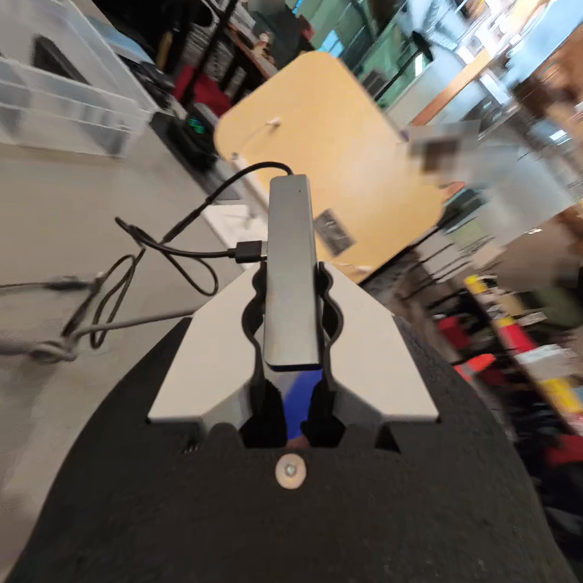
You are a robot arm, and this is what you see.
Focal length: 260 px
the spot at pixel 219,321 depth (m) = 0.092
the spot at pixel 376,243 depth (m) = 0.406
the spot at pixel 34,106 depth (m) = 0.292
the spot at pixel 152,496 depth (m) = 0.047
the spot at pixel 159,364 depth (m) = 0.077
the spot at pixel 33,275 depth (m) = 0.255
